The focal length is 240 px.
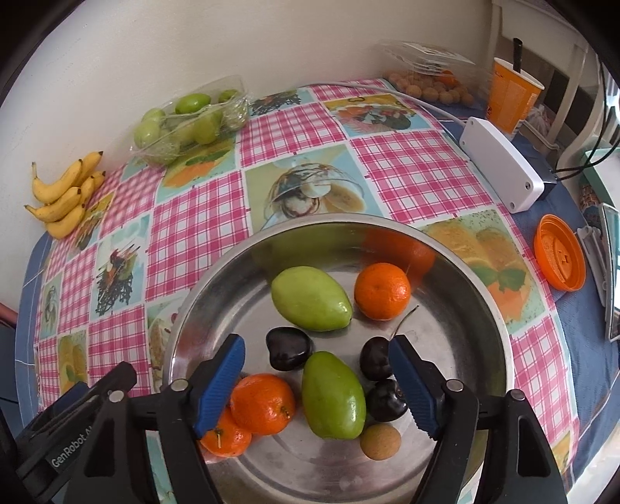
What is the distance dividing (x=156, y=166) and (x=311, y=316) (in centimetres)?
31.2

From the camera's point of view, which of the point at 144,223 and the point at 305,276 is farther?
the point at 144,223

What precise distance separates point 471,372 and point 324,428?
10.7 centimetres

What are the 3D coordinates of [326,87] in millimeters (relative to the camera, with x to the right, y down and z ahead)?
(19, -306, 306)

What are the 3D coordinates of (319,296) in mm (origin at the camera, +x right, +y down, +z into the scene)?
(3, 14, 141)

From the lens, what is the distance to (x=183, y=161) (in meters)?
0.27

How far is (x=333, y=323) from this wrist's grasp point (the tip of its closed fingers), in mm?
18

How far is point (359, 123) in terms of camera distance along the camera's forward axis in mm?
249

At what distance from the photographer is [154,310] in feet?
0.61

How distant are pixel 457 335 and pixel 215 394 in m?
0.15

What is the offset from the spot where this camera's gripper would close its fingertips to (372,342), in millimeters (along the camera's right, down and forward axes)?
(35, 7, 14)

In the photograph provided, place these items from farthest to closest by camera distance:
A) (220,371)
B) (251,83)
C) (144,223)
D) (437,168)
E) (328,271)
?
(251,83) → (144,223) → (437,168) → (328,271) → (220,371)

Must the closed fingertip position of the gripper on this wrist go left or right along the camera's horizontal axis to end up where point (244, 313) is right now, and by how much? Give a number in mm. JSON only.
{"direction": "left", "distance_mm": 54}

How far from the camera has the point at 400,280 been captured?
139mm

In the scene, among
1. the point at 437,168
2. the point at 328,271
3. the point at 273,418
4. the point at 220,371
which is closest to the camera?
the point at 220,371

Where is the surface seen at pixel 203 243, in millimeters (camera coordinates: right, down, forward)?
(-106, -28, 209)

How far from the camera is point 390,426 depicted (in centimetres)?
12.2

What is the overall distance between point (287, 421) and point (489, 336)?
0.457ft

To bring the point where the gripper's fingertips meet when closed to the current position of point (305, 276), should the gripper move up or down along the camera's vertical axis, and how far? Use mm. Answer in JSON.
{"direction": "up", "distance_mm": 35}

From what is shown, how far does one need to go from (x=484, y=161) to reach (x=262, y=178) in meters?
0.25

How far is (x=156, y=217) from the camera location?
0.772 feet

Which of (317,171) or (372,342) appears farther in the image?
(317,171)

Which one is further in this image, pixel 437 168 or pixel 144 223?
pixel 144 223

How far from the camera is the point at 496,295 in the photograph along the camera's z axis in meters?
0.15

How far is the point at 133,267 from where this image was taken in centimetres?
21.2

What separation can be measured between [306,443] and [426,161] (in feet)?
0.92

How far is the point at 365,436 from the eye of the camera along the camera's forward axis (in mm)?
120
